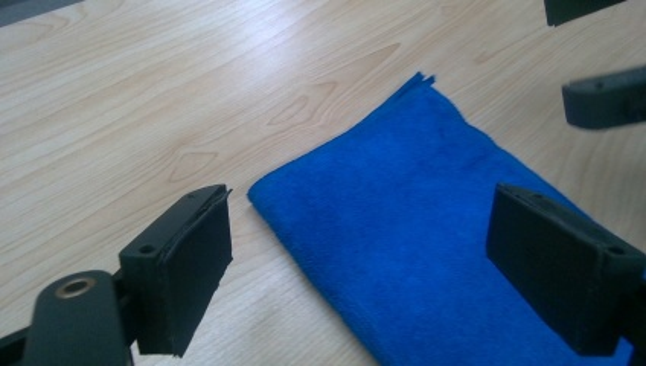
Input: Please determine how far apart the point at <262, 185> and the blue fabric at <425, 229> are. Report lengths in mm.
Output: Somewhere around 93 mm.
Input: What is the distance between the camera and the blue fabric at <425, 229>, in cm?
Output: 18 cm, roughly.
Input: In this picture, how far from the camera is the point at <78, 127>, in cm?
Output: Its depth is about 20 cm.
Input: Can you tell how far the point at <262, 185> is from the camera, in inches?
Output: 7 in or so.
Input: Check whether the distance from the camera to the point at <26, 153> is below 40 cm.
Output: Yes.
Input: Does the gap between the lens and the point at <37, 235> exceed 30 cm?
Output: No.
